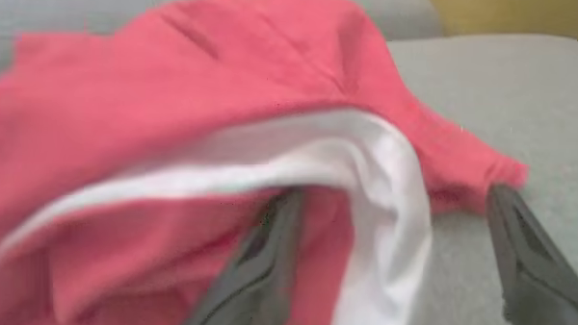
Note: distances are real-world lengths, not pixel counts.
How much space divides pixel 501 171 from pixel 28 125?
18.6 cm

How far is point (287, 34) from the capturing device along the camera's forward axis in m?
0.181

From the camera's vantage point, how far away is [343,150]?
0.097 meters

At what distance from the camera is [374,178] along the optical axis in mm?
95

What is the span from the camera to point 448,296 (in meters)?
0.176

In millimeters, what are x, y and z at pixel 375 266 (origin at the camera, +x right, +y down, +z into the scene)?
(18, 21, 95)

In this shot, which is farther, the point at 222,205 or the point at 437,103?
the point at 437,103

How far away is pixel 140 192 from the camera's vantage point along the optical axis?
9.4cm

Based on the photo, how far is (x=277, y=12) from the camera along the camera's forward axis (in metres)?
0.186

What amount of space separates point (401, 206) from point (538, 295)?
0.030 meters

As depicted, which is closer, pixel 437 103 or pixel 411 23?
pixel 437 103

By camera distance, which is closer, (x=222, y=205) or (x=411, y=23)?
(x=222, y=205)

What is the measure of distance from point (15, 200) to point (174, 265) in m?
0.032

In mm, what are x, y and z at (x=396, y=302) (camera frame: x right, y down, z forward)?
(21, 28, 92)

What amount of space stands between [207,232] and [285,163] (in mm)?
20

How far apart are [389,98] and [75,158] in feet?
0.427

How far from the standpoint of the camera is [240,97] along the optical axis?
0.100 metres

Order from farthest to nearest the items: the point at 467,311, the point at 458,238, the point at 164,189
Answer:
the point at 458,238 > the point at 467,311 > the point at 164,189

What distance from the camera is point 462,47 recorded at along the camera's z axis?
412 mm

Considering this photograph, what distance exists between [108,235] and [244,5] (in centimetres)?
11.3

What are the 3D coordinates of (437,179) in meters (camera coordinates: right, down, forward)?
(0.063, 0.007, 0.192)

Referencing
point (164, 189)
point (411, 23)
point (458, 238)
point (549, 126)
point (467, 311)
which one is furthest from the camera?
point (411, 23)

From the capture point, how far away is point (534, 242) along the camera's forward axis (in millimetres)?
82
